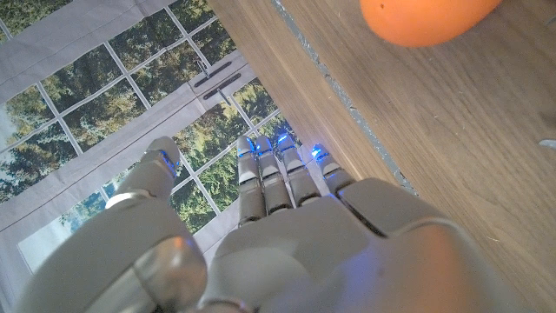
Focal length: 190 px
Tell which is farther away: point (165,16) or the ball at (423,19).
Point (165,16) is further.
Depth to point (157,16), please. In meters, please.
0.585 m or so.
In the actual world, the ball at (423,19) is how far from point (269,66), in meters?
0.394 m
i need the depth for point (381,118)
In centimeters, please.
I'd estimate 25.2 cm.
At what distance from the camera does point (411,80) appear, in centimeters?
Somewhere near 19.3 cm.
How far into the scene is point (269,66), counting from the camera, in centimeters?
Close to 45.9 cm.
